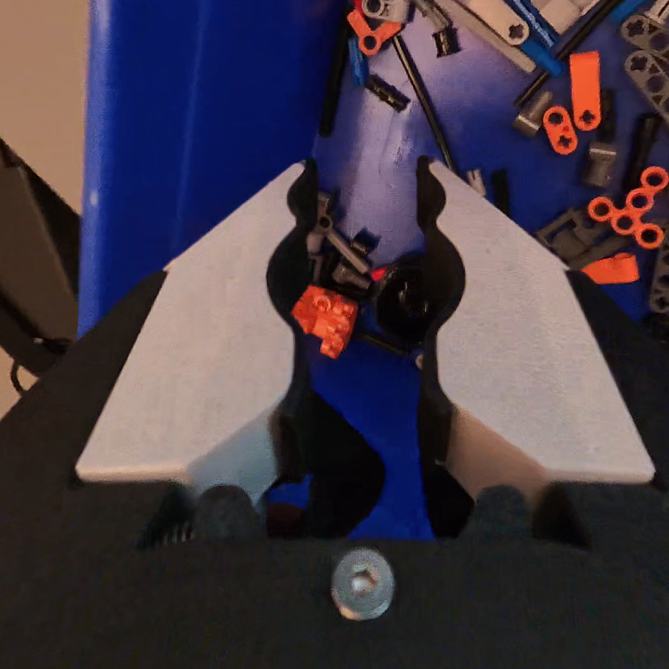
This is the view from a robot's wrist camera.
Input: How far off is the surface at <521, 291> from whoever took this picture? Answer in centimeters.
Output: Estimated at 8.8 centimeters.
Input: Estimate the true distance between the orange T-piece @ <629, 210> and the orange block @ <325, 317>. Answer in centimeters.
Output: Looks like 11.8 centimeters.
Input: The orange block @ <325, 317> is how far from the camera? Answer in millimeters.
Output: Around 214 millimeters.
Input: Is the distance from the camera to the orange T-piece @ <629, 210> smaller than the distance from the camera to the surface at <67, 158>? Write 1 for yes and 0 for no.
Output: 1
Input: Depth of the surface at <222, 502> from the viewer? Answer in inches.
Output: Maybe 2.6 inches.
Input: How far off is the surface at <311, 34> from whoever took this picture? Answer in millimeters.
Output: It's about 151 millimeters away.
